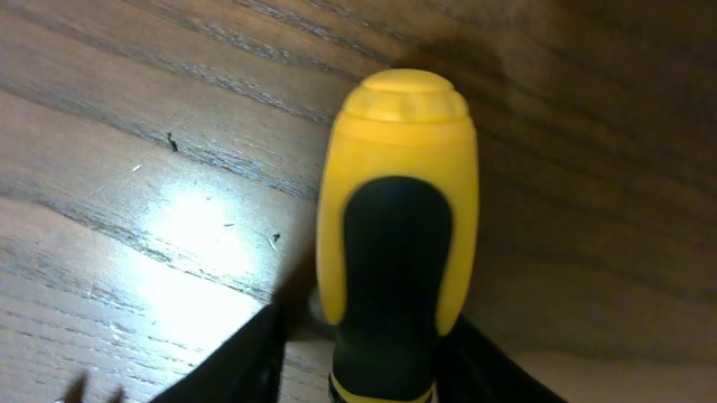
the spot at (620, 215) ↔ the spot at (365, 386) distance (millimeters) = 72
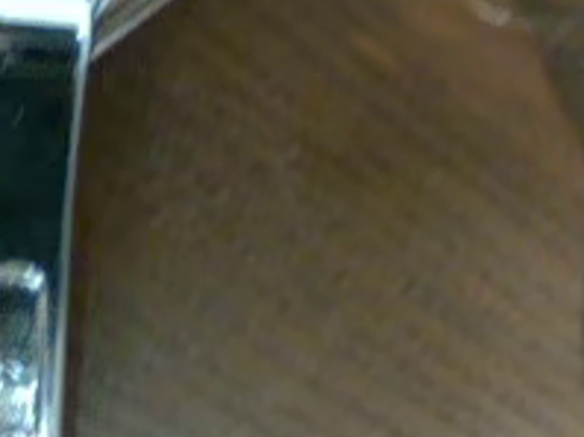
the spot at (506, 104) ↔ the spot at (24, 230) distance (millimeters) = 55
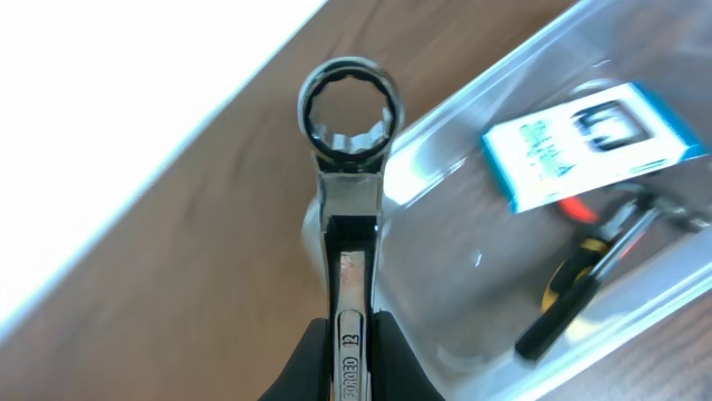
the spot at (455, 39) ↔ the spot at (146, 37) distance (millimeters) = 326
